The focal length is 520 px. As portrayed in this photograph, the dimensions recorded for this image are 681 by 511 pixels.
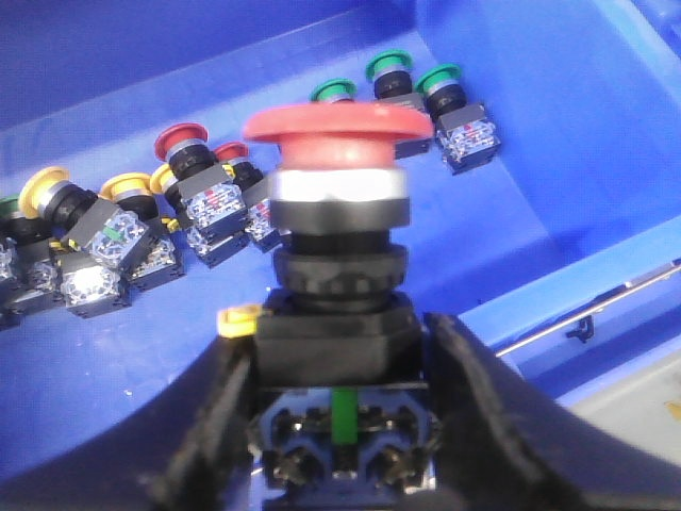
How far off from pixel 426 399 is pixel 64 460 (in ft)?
0.197

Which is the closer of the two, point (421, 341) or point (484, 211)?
point (421, 341)

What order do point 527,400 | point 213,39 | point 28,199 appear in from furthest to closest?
1. point 213,39
2. point 28,199
3. point 527,400

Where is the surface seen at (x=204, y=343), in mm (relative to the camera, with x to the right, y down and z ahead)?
(-94, 76, 359)

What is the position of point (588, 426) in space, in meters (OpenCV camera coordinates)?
(0.034, 0.026, 0.071)

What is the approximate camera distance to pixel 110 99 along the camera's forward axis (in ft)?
1.400

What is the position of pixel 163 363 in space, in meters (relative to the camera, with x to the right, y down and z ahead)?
(-0.120, 0.088, 0.353)

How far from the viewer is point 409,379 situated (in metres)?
0.099

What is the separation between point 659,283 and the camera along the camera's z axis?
1.188ft

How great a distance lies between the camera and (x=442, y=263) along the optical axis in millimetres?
377

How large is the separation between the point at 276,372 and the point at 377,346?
0.019 m

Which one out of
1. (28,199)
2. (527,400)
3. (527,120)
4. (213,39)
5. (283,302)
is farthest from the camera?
(213,39)

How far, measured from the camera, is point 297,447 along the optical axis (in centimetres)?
9.6

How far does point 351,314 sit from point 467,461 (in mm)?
30

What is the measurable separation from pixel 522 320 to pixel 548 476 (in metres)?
0.149

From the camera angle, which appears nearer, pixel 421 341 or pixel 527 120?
pixel 421 341

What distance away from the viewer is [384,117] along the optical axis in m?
0.088

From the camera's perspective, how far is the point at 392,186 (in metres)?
0.094

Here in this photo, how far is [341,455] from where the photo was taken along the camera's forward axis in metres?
0.096

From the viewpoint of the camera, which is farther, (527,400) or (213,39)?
(213,39)

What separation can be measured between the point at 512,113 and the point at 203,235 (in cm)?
22.8

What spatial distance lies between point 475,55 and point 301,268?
335mm

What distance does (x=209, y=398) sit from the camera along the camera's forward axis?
0.078m
